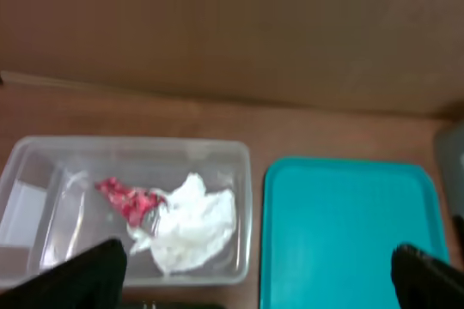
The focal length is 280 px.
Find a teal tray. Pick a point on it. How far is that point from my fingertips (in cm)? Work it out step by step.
Where the fingertips would meet: pixel (257, 254), depth ≈ 9.5 cm
Teal tray: pixel (348, 207), depth ≈ 48.1 cm
Ahead = object depth − fingertip depth = 48.1 − 9.5 = 38.6 cm
Right of the fingertips ≈ 15.3 cm
Down from the fingertips ≈ 5.6 cm
Straight-line distance = √(ahead² + right² + down²) = √(38.6² + 15.3² + 5.6²) = 41.9 cm
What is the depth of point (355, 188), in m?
0.495
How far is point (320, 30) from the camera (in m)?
0.374
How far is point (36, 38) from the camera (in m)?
0.414
